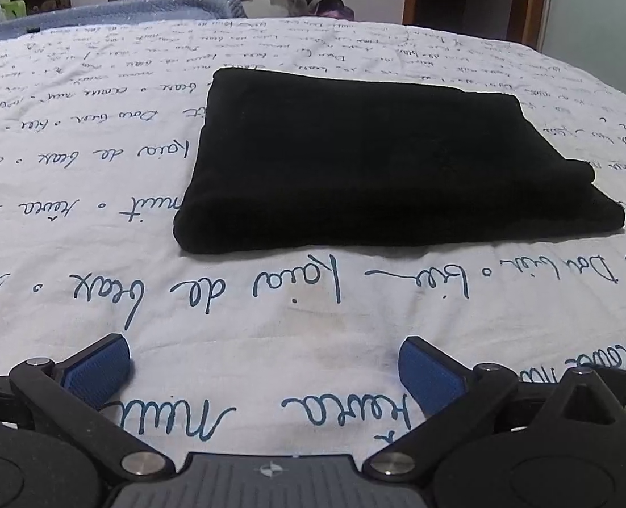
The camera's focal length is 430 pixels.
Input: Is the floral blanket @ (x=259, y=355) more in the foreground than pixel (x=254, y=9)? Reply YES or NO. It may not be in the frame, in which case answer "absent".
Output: absent
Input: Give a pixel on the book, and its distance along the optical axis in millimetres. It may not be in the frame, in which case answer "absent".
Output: absent
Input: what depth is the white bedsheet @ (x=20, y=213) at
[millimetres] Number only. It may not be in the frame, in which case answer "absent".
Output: 199
